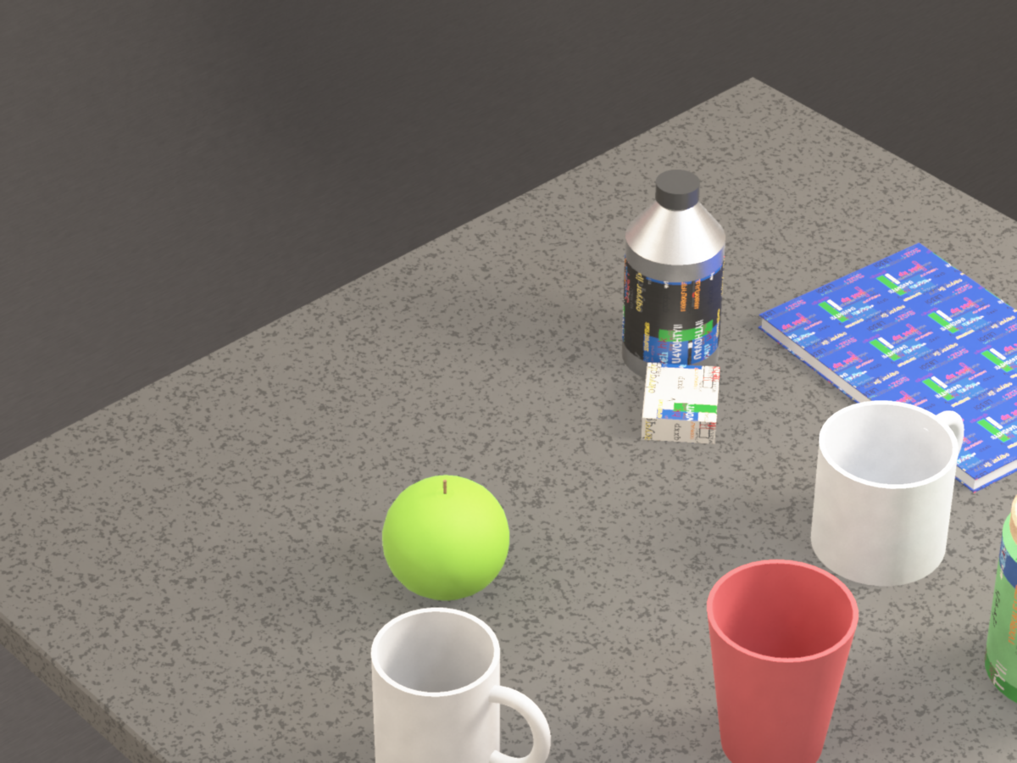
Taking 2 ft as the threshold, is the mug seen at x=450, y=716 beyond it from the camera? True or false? True
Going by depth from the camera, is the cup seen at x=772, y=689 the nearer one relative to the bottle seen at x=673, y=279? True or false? True
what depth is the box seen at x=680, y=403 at 6.4 ft
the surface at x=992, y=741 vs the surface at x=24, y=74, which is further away The surface at x=24, y=74
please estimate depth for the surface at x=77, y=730 9.5 ft
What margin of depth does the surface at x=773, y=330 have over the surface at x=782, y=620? 1.1 ft
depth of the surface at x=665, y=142 7.3 ft
